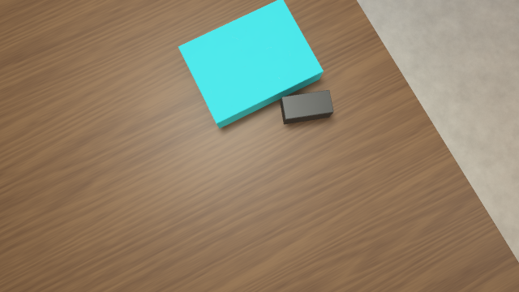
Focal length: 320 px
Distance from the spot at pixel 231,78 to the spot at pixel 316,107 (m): 0.135 meters
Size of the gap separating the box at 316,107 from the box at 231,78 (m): 0.007 meters
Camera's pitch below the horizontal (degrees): 81 degrees
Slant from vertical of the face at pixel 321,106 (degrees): 90 degrees
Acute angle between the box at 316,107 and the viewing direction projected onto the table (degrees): 81 degrees
